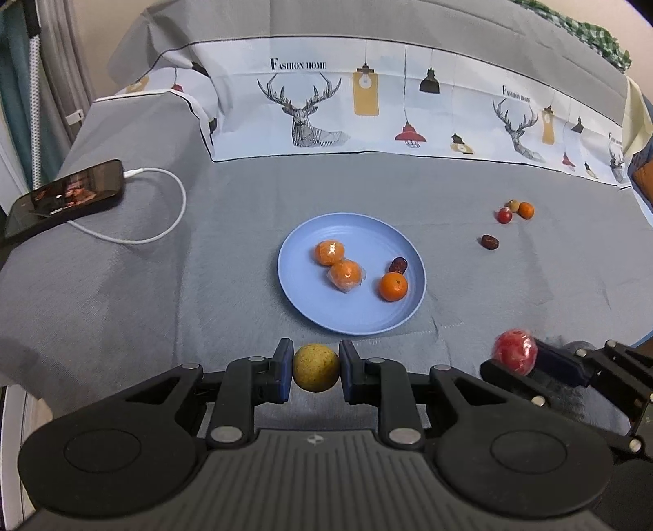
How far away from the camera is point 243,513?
0.037m

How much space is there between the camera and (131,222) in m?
0.271

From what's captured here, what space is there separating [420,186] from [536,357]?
460 millimetres

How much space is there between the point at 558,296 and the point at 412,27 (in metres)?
0.662

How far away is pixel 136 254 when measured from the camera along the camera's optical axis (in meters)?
0.272

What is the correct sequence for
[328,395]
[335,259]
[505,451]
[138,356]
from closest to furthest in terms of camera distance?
1. [505,451]
2. [138,356]
3. [328,395]
4. [335,259]

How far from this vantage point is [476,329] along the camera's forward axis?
375 millimetres

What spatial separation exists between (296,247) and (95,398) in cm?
31.7

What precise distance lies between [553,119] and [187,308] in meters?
1.104

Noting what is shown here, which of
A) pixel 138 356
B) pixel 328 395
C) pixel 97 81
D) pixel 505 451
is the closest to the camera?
pixel 505 451

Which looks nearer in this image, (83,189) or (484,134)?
(83,189)

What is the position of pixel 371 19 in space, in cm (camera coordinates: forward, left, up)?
(50.8, -12.2, 57.7)

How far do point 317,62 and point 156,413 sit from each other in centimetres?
72.1

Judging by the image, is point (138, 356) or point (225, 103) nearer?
point (138, 356)

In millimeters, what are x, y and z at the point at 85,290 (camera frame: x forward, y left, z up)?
(211, 205, -16)

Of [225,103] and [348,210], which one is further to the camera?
[225,103]

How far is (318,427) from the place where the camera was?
313 mm

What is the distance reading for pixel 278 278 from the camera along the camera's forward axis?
0.407 m

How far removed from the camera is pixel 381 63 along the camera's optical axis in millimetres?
579

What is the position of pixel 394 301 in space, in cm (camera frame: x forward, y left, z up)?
(39.1, -10.1, -3.9)

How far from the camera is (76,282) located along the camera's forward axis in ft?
0.687

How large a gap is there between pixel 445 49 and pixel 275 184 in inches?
21.90

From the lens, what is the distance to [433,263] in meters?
0.441
